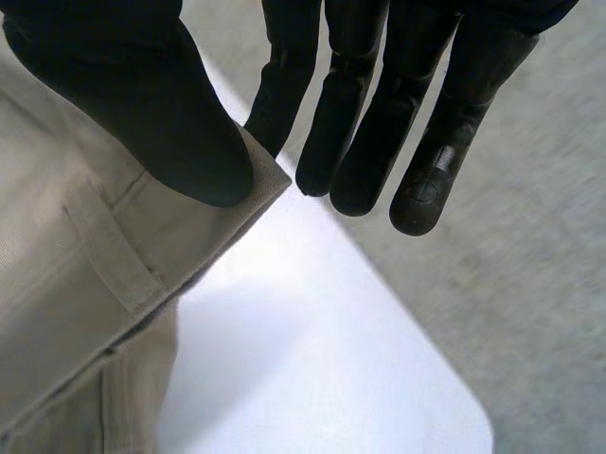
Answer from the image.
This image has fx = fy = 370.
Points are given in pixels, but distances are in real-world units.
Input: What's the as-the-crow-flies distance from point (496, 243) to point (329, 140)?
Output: 58.7 centimeters
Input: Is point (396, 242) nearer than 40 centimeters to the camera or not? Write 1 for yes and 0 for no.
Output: 0
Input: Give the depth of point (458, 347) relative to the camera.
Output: 68.6 centimeters
